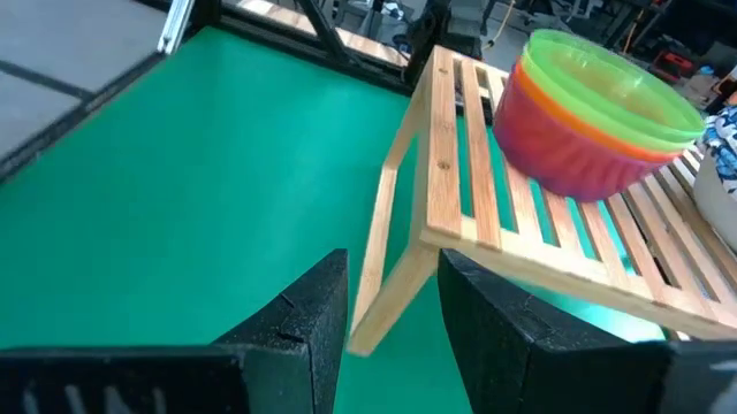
> Estimate how much forward motion is left before the fingertips draw even with the plastic bowls seen at x=593, y=115. Reply in plain English.
Along the gripper's pointing direction, the plastic bowls seen at x=593, y=115 lie ahead of the fingertips by 0.117m.
> By how much, and which way, is the plastic bowls seen at x=593, y=115 off to the side of the gripper? Reply in plain English.
Laterally, the plastic bowls seen at x=593, y=115 lie away from the gripper tips by 0.116m right.
> vertical offset of the plastic bowls seen at x=593, y=115 from the tool axis in the tool frame? Reply in plain English.
In the tool frame, the up-or-down offset from the tool line to the plastic bowls seen at x=593, y=115 is 0.030m up.
